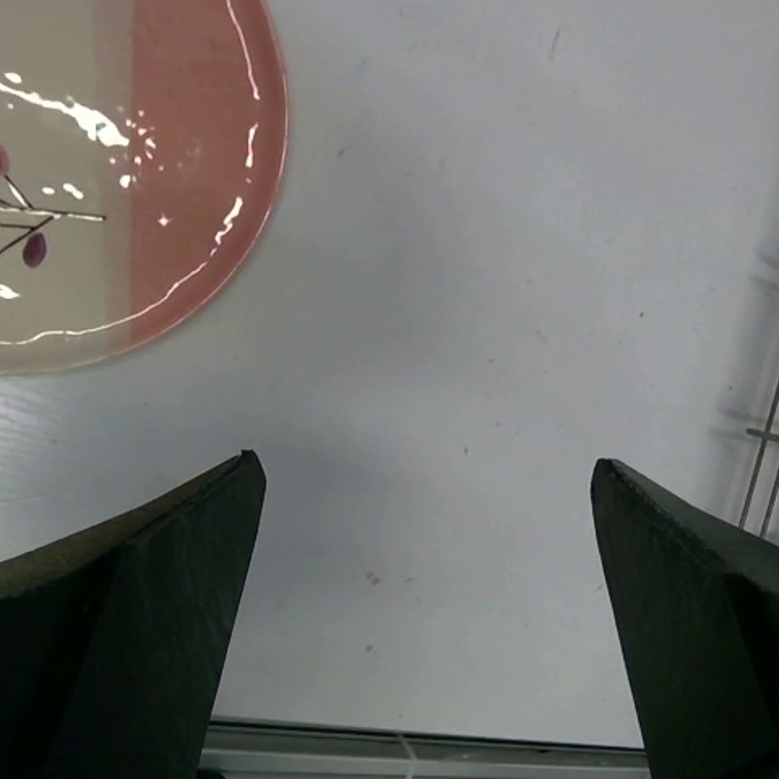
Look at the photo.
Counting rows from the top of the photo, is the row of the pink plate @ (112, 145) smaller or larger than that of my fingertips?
Smaller.

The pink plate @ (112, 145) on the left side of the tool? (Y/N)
Y.

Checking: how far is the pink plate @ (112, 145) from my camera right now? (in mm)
240 mm.

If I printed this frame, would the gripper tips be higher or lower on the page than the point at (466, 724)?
Higher.

